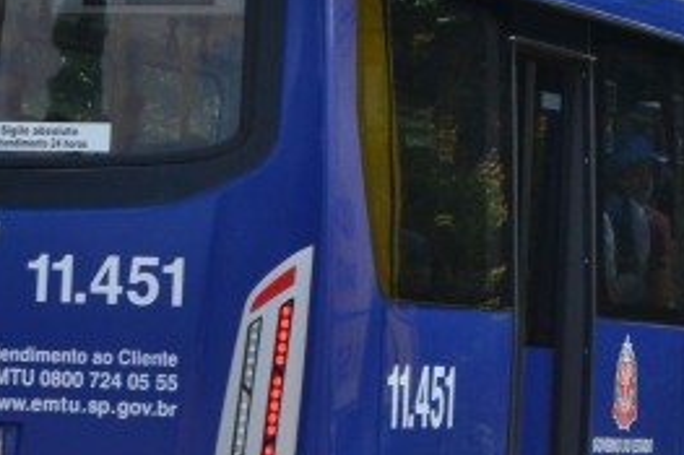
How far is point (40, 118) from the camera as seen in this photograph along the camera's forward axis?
11090mm

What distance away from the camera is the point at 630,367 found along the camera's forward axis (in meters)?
13.4

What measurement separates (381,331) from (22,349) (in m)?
1.21

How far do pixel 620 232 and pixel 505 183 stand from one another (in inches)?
45.6

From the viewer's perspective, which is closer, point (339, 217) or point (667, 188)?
point (339, 217)

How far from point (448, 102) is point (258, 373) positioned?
1591 millimetres

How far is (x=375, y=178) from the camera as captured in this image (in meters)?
11.2

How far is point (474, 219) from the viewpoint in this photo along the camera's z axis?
39.5 feet

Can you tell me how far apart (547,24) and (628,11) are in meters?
0.82

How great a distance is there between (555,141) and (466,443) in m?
1.54

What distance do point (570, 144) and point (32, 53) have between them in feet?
8.95

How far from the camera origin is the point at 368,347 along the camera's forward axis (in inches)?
434

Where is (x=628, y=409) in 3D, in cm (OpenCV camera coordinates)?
(116, 74, 1335)

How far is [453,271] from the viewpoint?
1184cm

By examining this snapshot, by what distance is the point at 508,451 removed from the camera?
12319mm

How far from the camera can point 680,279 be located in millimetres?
14005

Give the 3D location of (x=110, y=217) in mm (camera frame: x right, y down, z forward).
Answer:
(-771, -35, 10933)

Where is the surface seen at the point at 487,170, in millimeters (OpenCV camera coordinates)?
(540, -212, 12178)

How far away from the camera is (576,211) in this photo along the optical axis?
12.9m
